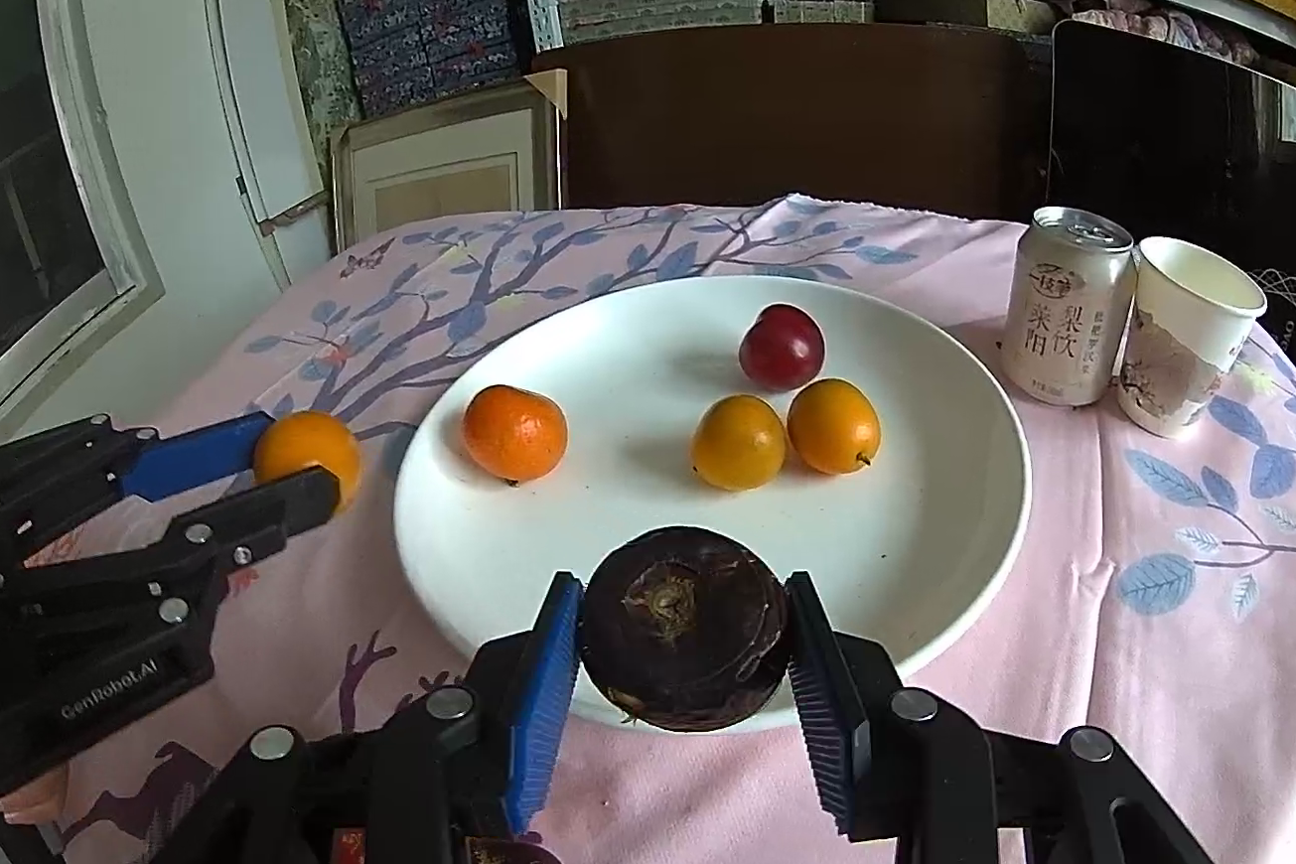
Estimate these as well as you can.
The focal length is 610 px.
If the paper cup had been mistakenly moved to exactly where the dark purple-brown fruit at <684, 630> is, which way would it need to go back in the image, right or left? -> right
If a ripple spread out evenly in all directions from the camera, which object would it pass second, the tangerine at <513, 434> or the dark purple-brown fruit at <684, 630>? -> the tangerine
Which is horizontally closer to the left edge of the image, the red plum or the paper cup? -> the red plum
If the dark purple-brown fruit at <684, 630> were moved to exactly where the paper cup is, would it look bigger in the photo? -> no
